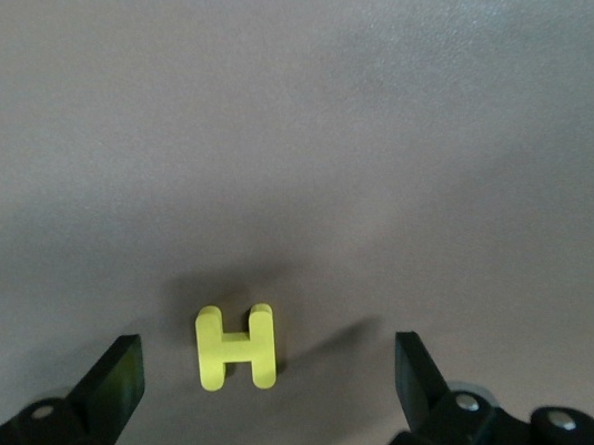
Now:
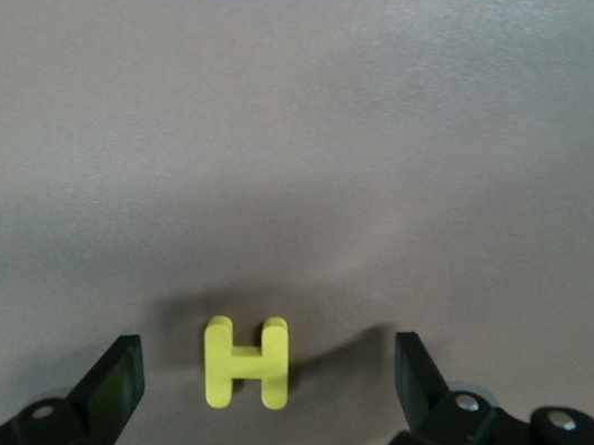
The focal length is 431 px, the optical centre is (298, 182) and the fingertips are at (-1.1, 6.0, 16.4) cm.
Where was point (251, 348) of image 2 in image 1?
[240, 334]
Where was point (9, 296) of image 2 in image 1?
[10, 300]
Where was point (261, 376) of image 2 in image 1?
[251, 359]
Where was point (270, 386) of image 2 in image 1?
[259, 368]
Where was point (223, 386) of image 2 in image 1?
[216, 371]
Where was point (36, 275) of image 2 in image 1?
[35, 279]
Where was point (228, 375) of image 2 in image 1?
[220, 360]
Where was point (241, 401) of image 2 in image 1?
[233, 382]
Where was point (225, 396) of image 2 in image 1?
[219, 379]
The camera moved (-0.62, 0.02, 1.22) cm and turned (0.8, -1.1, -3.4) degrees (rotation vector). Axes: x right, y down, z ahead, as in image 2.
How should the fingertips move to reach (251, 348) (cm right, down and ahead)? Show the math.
In image 1: (240, 334)
Lens distortion: small
With the camera's turn undone = (240, 334) rotated by (-0.8, 1.1, 3.4) degrees = (239, 337)
Shift in x = 239 − 251 = -12 px
Pixels from centre = 239 − 298 = -59 px
Depth = (focal length × move right − pixels from centre × move ahead) / shift = (431 × (-0.62) − (-59) × 1.22) / (-12) = (-267.22 − (-71.98)) / (-12) = -195.24 / (-12) = 16.3 cm
Right of the camera = (x − centre x) × depth / focal length = (251 − 298) × 16.3 / 431 = -1.8 cm
Down from the camera = (y − centre y) × depth / focal length = (348 − 182) × 16.3 / 431 = 6.3 cm
From the fingertips = (right, down, depth) − fingertips = (-1.8, 6.3, 16.3) − (-1.1, 6.0, 16.4) = (-0.7, 0.3, -0.1) cm
Between the fingers? yes
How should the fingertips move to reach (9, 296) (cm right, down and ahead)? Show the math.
In image 1: (10, 300)
Lens distortion: small
With the camera's turn undone = (10, 300) rotated by (-0.8, 1.1, 3.4) degrees = (14, 288)
Shift in y = 288 − 296 = -8 px, too small to triangulate
Depth by eye ≈ 16.0 cm
Right of the camera ≈ -10.9 cm
Down from the camera ≈ 4.3 cm
From the fingertips = (right, down, depth) − fingertips = (-10.9, 4.3, 16.0) − (-1.1, 6.0, 16.4) = (-9.8, -1.7, -0.4) cm
Between the fingers? no
